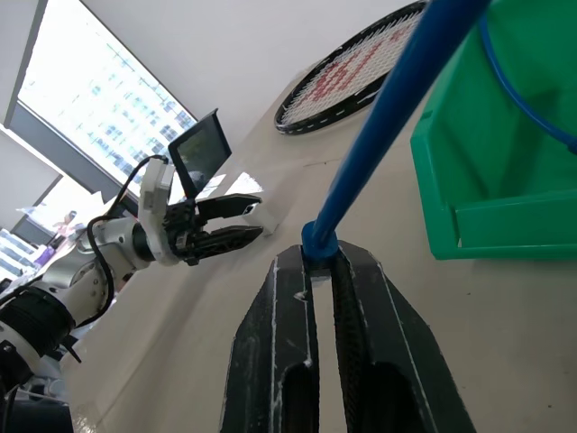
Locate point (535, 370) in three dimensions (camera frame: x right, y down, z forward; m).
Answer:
(0.100, 0.061, 0.140)

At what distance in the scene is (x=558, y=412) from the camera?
0.13 metres

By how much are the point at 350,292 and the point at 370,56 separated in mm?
541

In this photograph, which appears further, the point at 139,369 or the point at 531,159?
the point at 139,369

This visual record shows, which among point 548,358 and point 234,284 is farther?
point 234,284

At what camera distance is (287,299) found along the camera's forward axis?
0.07 meters

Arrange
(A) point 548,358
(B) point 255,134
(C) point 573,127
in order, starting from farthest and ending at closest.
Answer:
1. (B) point 255,134
2. (C) point 573,127
3. (A) point 548,358

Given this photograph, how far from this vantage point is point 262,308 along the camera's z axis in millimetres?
69

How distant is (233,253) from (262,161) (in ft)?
0.69

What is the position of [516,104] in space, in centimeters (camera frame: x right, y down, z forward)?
(13.8, -6.7, 21.0)

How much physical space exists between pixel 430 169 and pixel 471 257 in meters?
0.05

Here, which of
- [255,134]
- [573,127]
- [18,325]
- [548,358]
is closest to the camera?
[548,358]

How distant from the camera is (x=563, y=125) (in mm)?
209

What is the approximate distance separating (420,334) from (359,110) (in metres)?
0.42

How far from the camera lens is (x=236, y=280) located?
353 millimetres

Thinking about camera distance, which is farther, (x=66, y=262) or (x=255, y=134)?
(x=255, y=134)

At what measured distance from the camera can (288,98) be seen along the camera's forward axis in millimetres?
650

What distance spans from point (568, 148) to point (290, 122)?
419 mm

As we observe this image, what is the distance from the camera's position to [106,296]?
0.37 metres

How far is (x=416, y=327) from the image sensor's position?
2.54 inches

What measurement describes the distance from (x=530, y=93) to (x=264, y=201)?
0.29 meters

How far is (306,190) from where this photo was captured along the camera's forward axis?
0.39 m

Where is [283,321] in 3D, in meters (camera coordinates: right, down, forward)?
(0.000, 0.019, 0.065)
